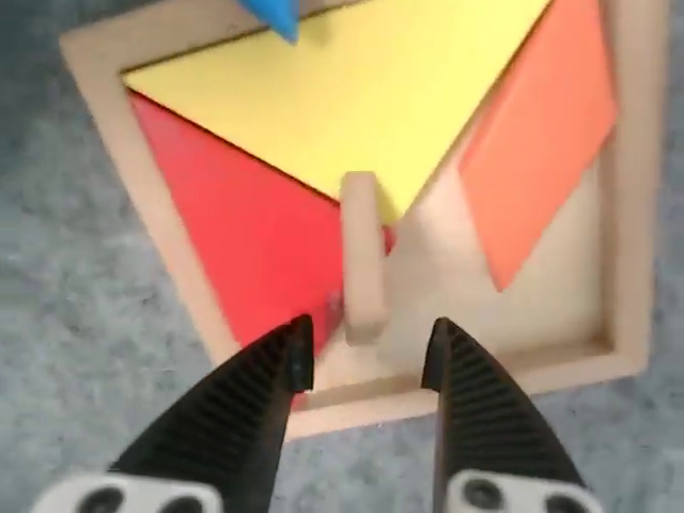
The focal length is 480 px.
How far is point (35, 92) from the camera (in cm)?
11.5
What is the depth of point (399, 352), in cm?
14.6
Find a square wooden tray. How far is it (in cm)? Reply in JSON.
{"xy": [622, 268], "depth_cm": 13.0}
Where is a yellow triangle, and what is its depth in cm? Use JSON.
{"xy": [353, 87], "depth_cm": 10.6}
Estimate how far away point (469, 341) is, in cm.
11.4
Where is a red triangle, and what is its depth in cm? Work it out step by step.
Location: (247, 214)
Opposite edges: (189, 238), (307, 187)
Size in pixels = √((307 - 189)² + (238 - 187)²) = 129 px
Actual size ≈ 3.3 cm
Depth = focal length · actual size / size in pixels = 480 · 3.3 / 129 = 12.3 cm
